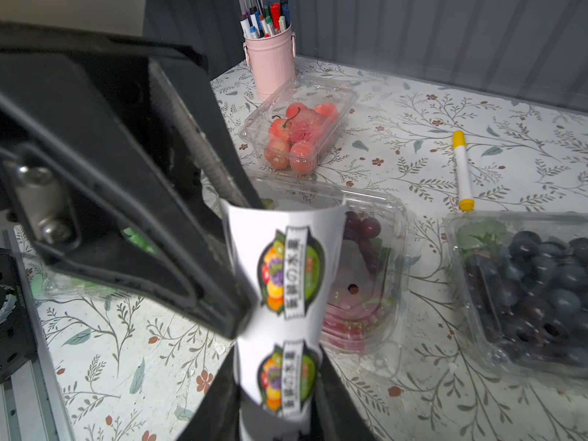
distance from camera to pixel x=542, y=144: 36.7cm.
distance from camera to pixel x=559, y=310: 18.5cm.
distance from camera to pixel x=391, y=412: 21.4cm.
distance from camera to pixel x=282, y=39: 45.3cm.
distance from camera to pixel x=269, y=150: 37.5cm.
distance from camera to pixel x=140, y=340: 27.0cm.
